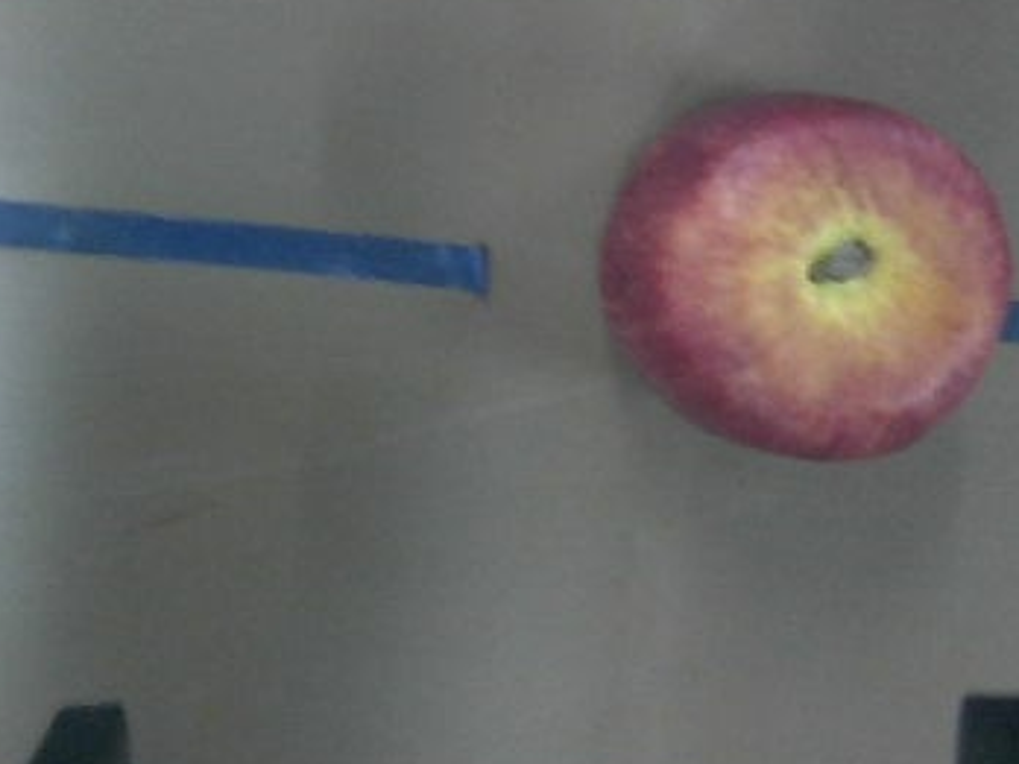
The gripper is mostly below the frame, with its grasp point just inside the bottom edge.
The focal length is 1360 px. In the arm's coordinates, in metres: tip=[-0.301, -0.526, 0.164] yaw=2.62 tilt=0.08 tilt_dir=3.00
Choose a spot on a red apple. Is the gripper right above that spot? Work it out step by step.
Red apple: at (809, 267)
Going straight down, the gripper lands at: (441, 442)
Gap right in the image ≈ 0.062 m
Gap up in the image ≈ 0.044 m
Image right, in the arm's axes = (cos(yaw), sin(yaw)) = (cos(2.62), sin(2.62)) = (-0.867, 0.498)
Image up, in the arm's axes = (-sin(yaw), cos(yaw)) = (-0.498, -0.867)
Move = gap right * image right + gap up * image up = 0.062 * (-0.867, 0.498) + 0.044 * (-0.498, -0.867) = (-0.076, -0.007) m
New position = tip + move = (-0.301, -0.526) + (-0.076, -0.007) = (-0.377, -0.533) m
Distance to move = sqrt((-0.076)^2 + (-0.007)^2) = 0.076 m
Lined up (within 0.02 m)? 0.076 >= 0.02, so no
